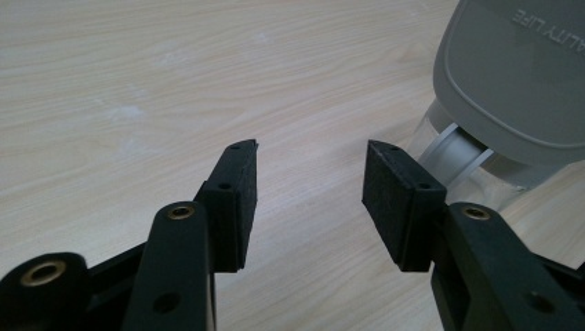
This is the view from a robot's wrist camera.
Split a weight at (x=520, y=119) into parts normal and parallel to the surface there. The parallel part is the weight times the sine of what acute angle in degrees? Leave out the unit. 86
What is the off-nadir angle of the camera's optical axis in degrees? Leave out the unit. 38
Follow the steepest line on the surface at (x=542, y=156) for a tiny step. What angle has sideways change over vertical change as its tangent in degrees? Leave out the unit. 3
